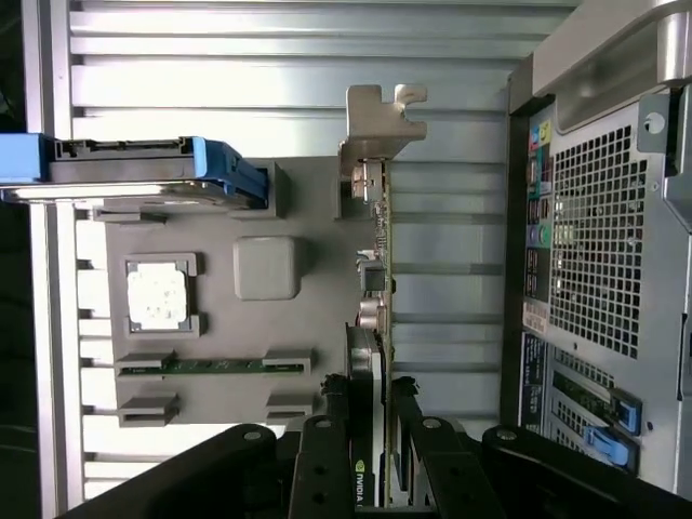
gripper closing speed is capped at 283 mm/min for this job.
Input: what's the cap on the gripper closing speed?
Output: the gripper closing speed is capped at 283 mm/min.
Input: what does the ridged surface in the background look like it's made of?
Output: it looks like shiny silver metal.
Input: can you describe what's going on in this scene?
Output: a black gripper is holding a graphics card with a metal bracket over a ridged metal surface. on the left is a grey holder with a square chip, a green circuit stick and a blue-ended drive or caddy. on the right is an open-looking computer case with a perforated metal panel and colorful ports.
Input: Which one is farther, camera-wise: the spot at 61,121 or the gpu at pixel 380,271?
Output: The spot at 61,121.
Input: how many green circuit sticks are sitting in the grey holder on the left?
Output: there is one green stick in the grey holder.
